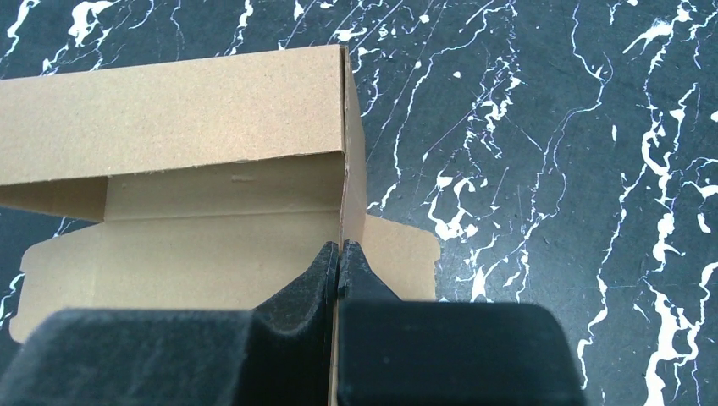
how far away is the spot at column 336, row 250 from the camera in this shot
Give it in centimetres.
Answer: 13.1 cm
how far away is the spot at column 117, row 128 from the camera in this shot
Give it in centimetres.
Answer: 14.9 cm
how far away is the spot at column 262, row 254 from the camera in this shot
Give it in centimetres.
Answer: 22.5 cm
